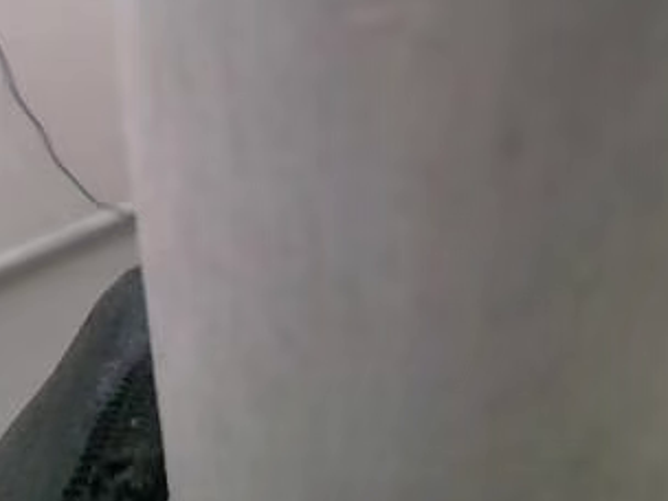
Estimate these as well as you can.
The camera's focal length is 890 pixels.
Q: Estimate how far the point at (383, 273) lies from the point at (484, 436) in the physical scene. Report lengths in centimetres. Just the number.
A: 1.4
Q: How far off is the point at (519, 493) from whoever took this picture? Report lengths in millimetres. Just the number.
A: 62
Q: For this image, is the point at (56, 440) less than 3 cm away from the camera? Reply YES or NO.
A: NO
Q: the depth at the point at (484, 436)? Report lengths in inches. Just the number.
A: 2.4
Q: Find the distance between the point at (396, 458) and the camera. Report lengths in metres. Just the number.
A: 0.061
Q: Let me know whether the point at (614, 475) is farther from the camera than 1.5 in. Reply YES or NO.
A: YES
